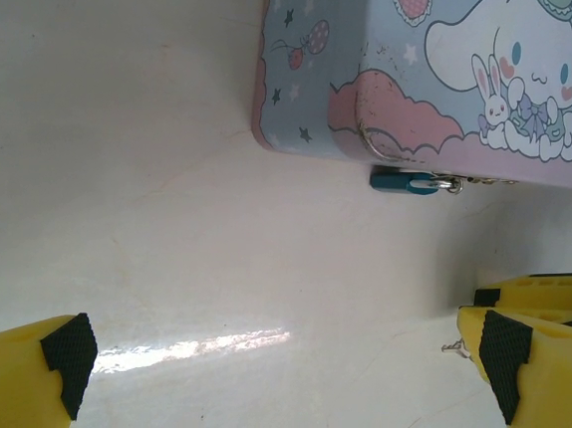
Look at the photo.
Q1. Within 0.03 m, is the end effector aimed at the small teal padlock at x=407, y=181?
A1. No

Q2. Tell me the sideways offset of the pale blue cartoon tin at x=338, y=60 relative to the end effector.
A2. Right by 0.016 m

Q3. Teleop check — nudging the hand 0.1 m forward, would it still be short of the pale blue cartoon tin at x=338, y=60?
A3. No

Q4. How far is the pale blue cartoon tin at x=338, y=60 from the tool's pointing line, up or down, in the wrist camera image?
A4. Up by 0.054 m

